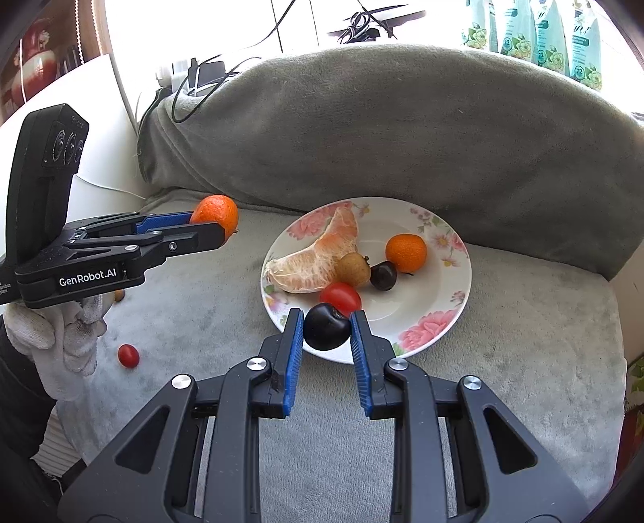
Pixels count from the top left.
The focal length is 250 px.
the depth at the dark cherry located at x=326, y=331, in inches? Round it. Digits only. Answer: 4
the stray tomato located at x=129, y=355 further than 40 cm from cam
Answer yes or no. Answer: No.
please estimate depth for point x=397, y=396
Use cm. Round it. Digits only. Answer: 6
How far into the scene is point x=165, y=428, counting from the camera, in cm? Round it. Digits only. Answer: 4
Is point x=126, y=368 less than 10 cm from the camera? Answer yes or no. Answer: No.
